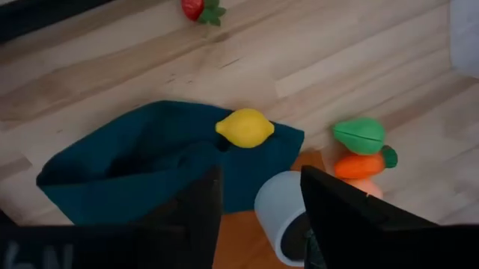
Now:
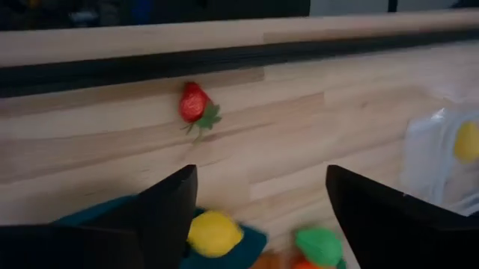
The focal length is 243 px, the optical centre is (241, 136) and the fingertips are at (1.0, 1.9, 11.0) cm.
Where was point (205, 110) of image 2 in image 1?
[206, 1]
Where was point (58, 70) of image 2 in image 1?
out of view
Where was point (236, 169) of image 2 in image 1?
[255, 67]
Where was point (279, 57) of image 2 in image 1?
out of view
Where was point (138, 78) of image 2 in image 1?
out of view
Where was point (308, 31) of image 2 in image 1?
out of view
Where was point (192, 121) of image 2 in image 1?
[197, 17]
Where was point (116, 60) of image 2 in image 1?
out of view
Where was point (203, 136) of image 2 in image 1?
[214, 36]
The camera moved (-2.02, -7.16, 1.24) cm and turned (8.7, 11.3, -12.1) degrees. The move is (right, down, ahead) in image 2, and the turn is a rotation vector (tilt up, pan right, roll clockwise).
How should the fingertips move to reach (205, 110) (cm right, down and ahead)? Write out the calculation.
Same point in image 1: (206, 1)
Lens distortion: small
Without the rotation = (206, 1) rotated by (-8.7, -11.3, 12.1) degrees = (185, 33)
Shift in y = 33 − 110 = -77 px
Pixels from centre = 33 − 136 = -103 px
Depth = (focal length × move down − pixels from centre × move ahead) / shift = (243 × (-7.16) − (-103) × 1.24) / (-77) = (-1739.88 − (-127.72)) / (-77) = -1612.16 / (-77) = 20.9 cm
Right of the camera = (x − centre x) × depth / focal length = (205 − 241) × 20.9 / 243 = -3.1 cm
Down from the camera = (y − centre y) × depth / focal length = (110 − 136) × 20.9 / 243 = -2.2 cm
Offset = (right, down, depth) − fingertips = (-3.1, -2.2, 20.9) − (1.0, 1.9, 11.0) = (-4.1, -4.1, 9.9) cm
If I closed now, would that point be between the fingertips? no
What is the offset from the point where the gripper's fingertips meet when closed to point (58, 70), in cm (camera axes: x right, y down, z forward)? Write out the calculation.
Same point in image 1: out of view, so can't triangulate
Depth ≈ 16.2 cm
Right of the camera ≈ -12.4 cm
Down from the camera ≈ -4.5 cm
Offset = (right, down, depth) − fingertips = (-12.4, -4.5, 16.2) − (1.0, 1.9, 11.0) = (-13.4, -6.4, 5.2) cm
If I closed now, would that point be between the fingertips? no
